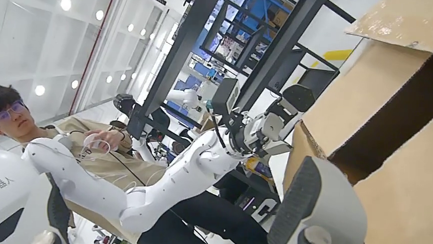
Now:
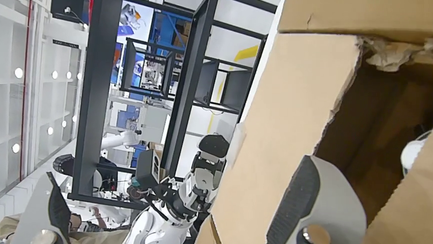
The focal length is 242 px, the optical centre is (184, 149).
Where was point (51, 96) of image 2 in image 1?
[122, 43]
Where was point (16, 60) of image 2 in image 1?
[101, 2]
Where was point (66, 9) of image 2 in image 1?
out of view
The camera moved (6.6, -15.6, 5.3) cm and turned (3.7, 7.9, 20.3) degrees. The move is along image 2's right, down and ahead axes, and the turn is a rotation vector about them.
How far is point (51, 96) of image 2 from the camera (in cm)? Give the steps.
Match in image 1: (122, 43)
Lens distortion: small
Corrected for the turn = (122, 43) rotated by (-3.7, -7.9, -20.3) degrees = (55, 90)
Parallax in y = 90 - 96 = -6 px, too small to triangulate
Depth by eye ≈ 542.5 cm
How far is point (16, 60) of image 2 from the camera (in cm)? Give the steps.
Match in image 1: (101, 2)
Lens distortion: too large to triangulate
Depth by eye ≈ 498.2 cm
